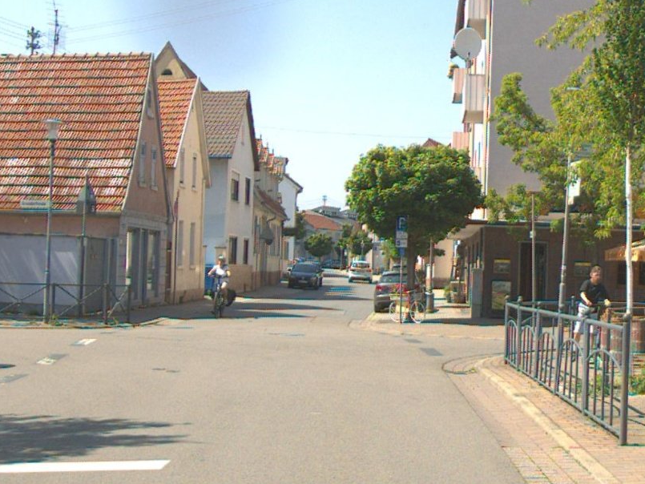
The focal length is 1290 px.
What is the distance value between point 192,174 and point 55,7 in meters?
8.37

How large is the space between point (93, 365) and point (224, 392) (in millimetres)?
5022

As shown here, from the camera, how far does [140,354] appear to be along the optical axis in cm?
2234

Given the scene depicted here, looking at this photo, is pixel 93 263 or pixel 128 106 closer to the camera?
pixel 93 263

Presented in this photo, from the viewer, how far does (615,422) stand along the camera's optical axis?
11048mm

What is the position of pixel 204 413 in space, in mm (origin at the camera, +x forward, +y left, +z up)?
(13471, 1208, -1686)

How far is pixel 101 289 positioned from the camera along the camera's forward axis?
3618 cm

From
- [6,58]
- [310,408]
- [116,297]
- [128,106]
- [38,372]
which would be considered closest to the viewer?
[310,408]

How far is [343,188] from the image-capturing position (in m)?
39.1

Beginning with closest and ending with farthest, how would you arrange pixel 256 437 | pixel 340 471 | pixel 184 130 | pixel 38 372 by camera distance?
pixel 340 471
pixel 256 437
pixel 38 372
pixel 184 130

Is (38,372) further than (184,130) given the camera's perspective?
No

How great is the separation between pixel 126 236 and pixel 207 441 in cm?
2804

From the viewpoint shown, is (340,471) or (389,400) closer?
(340,471)

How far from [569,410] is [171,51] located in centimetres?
5756

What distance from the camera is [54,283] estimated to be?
34.0 meters

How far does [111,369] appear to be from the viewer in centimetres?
1961

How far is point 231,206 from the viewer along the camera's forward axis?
58808 millimetres

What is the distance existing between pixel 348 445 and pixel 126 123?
3031 cm

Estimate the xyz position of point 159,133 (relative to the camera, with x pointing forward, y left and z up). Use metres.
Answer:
(42.75, 5.26, 3.36)

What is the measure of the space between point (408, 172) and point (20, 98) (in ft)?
42.3

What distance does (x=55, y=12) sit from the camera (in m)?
43.1

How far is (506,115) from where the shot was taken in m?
40.2

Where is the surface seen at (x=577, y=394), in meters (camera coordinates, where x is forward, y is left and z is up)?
(14.56, -2.90, -1.66)
